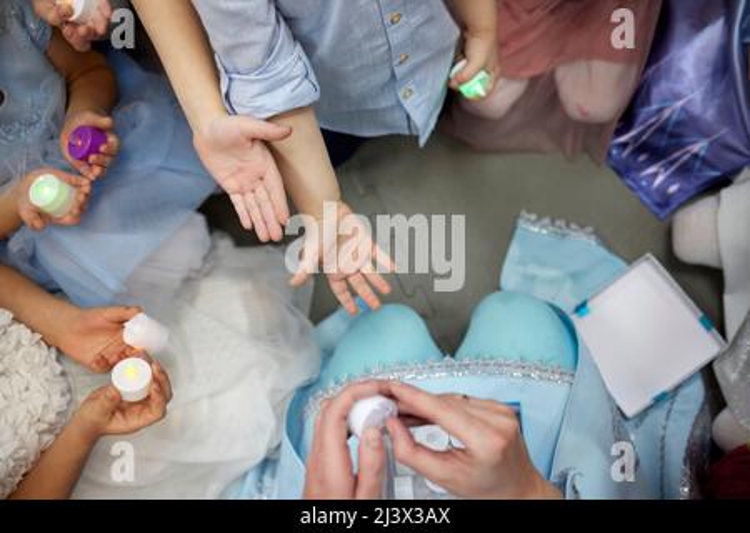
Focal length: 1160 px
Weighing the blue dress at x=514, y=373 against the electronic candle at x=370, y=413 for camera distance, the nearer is the electronic candle.
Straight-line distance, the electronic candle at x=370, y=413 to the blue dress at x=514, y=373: 242 mm.
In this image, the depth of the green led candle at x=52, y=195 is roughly 1068 mm.
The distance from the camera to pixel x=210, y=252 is 1215 mm.
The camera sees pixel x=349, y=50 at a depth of 1086 mm.
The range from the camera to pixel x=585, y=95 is 1341 mm.
